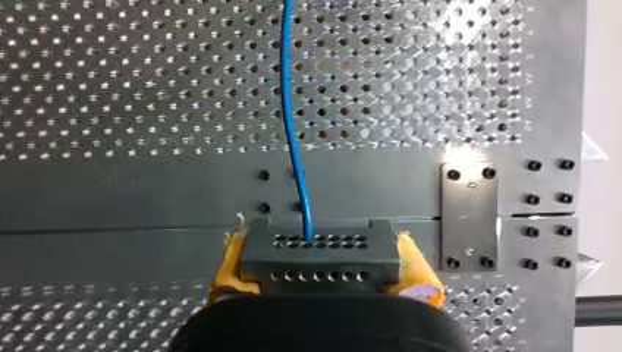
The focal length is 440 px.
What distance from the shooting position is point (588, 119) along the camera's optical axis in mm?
420

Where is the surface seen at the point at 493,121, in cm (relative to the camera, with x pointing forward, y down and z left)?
(39.4, -6.0, -16.0)

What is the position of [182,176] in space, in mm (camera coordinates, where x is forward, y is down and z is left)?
(402, -11, 118)

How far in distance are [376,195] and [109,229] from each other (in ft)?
0.813

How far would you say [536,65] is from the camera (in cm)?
38.8

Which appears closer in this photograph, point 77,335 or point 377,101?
point 377,101

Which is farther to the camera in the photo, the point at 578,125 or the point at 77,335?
the point at 77,335

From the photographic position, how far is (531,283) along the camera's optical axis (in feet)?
1.342

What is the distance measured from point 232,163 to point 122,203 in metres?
0.107

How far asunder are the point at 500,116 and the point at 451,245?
0.123 metres

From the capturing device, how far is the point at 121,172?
0.402m

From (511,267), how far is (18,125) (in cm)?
46.5

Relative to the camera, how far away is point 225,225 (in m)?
0.406

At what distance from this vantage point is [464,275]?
40.8cm

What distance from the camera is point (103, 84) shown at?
15.50 inches

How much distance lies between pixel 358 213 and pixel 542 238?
16.8cm

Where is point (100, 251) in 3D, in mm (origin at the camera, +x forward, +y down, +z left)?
(409, 58, 196)

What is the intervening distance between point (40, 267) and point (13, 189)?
0.247ft

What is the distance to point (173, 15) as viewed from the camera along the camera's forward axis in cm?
38.7

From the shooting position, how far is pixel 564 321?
41.2cm
